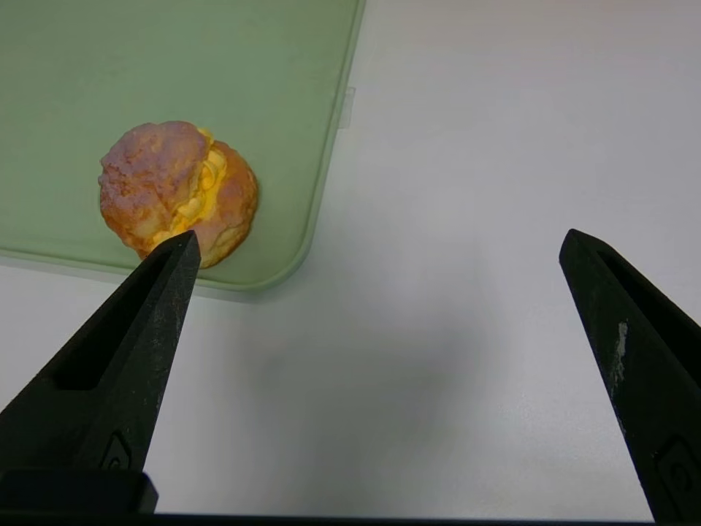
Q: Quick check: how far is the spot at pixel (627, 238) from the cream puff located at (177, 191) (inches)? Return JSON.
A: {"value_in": 8.5}
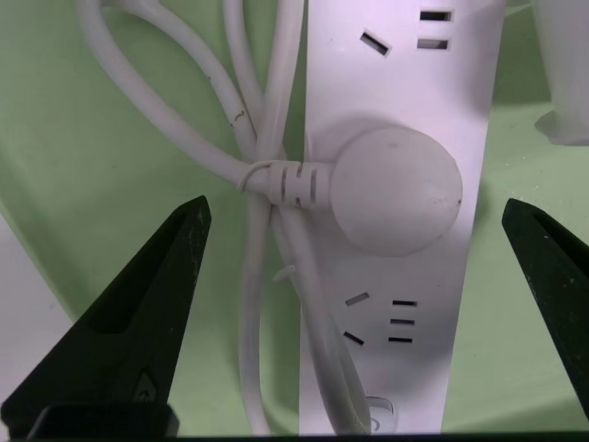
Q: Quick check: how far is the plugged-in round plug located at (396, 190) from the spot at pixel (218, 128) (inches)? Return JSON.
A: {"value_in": 2.9}
